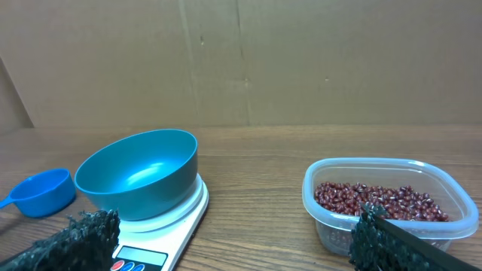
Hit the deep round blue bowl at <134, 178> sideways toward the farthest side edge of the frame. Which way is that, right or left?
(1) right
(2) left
(1)
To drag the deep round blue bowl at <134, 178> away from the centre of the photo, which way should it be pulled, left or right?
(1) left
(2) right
(1)
